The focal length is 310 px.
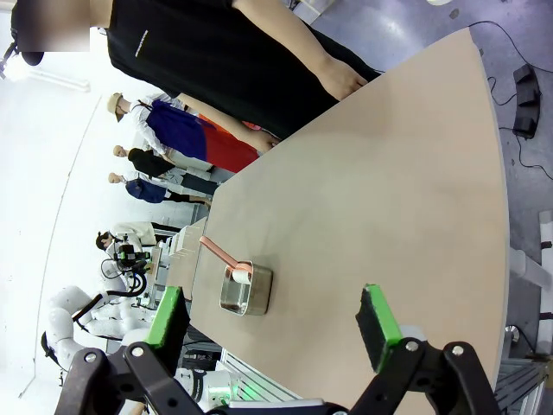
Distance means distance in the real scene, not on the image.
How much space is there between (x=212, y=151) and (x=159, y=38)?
1.948 metres

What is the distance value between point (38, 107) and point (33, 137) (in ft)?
1.580

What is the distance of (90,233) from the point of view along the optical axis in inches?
155.61

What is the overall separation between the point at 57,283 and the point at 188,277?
118.37 inches

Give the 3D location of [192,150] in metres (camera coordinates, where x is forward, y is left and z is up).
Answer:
(2.477, 0.706, 0.522)

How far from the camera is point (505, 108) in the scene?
1.052 meters

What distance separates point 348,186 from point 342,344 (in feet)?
0.890

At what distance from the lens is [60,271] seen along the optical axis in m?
3.628

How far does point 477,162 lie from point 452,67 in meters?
0.171

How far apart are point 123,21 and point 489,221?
0.775 metres

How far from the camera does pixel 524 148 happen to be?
0.958m

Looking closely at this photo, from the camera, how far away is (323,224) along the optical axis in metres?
0.586

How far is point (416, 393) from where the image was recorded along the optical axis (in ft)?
0.997

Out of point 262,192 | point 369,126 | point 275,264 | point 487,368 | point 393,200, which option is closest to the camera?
point 487,368

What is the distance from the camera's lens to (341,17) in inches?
102.69

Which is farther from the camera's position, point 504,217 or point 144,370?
point 504,217

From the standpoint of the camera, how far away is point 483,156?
0.321m

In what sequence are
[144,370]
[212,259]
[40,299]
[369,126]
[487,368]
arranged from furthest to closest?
1. [40,299]
2. [212,259]
3. [369,126]
4. [487,368]
5. [144,370]

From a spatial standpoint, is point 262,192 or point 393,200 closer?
point 393,200

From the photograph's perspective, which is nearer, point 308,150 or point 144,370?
point 144,370

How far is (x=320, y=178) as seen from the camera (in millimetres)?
642

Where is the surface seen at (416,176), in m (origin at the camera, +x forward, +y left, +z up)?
(0.414, -0.198, 0.052)

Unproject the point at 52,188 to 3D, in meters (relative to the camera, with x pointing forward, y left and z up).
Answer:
(3.672, 3.251, 0.353)
